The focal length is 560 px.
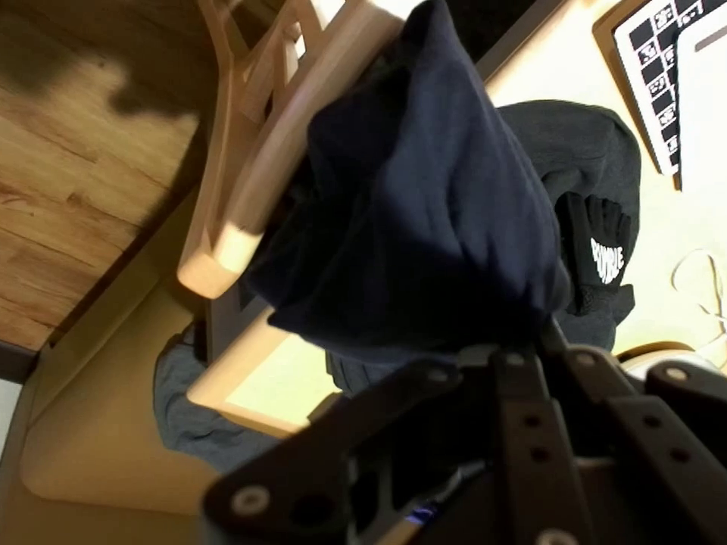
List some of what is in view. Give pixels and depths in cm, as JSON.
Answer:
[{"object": "black glove", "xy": [599, 242], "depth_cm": 54.8}]

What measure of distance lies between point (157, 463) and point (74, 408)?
7.40 inches

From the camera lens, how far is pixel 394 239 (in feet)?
0.520

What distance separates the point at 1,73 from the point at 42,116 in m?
0.093

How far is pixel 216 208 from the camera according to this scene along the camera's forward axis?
396mm

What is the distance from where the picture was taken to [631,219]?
23.35 inches

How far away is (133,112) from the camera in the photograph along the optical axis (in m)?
1.173

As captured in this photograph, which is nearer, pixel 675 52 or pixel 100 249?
pixel 675 52

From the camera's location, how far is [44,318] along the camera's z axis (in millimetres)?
1420

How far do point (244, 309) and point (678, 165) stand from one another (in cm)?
48.0

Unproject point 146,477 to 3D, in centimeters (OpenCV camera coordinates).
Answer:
(-42.6, 40.6, 114.5)

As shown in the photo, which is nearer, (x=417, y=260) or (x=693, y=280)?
(x=417, y=260)

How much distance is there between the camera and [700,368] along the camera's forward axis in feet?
0.381

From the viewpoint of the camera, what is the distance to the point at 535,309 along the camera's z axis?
14.7 centimetres

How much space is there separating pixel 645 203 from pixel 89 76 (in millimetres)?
1024

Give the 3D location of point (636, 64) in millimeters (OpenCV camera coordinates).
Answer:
(227, -174, 445)

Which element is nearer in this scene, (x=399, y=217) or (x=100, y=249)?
(x=399, y=217)

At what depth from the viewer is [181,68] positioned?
1.140 metres
